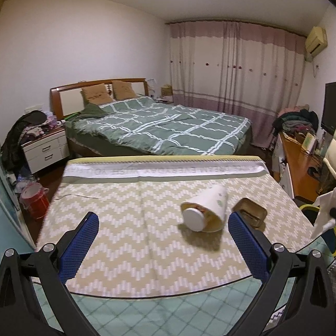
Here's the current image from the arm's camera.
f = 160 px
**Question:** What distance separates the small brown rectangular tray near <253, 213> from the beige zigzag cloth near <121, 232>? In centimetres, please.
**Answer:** 28.3

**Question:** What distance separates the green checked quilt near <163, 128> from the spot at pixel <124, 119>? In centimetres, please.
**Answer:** 50.3

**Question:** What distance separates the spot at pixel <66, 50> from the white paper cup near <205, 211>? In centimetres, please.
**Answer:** 261.7

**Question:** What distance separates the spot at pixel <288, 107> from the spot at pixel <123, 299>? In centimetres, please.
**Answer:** 344.1

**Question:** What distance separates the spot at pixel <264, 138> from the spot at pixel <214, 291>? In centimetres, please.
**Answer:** 314.0

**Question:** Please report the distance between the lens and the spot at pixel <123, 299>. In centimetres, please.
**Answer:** 15.9

